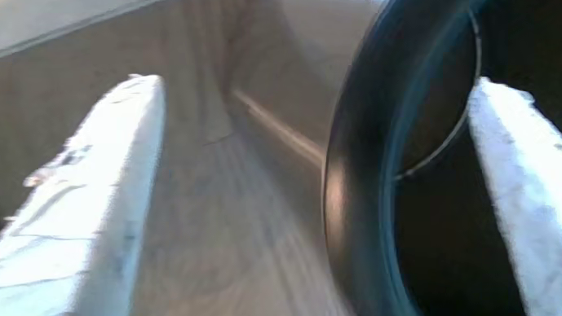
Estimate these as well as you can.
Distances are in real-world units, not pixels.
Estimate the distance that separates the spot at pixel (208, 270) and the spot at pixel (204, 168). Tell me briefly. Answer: About 10.0 centimeters, straight-line.
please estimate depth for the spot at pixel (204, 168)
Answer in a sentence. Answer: It's about 47.3 centimeters away.
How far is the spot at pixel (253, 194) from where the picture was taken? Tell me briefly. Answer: 48.8 centimeters.
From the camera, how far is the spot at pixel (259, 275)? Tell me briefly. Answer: Around 50.8 centimeters.
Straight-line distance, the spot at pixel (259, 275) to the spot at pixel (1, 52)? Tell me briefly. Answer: Around 30.1 centimeters.
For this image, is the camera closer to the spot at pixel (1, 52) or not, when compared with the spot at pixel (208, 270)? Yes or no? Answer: Yes
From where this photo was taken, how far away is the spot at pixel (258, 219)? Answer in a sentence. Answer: It's roughly 49.5 centimeters from the lens.
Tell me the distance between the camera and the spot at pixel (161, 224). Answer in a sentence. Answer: I'd say 48.0 centimeters.
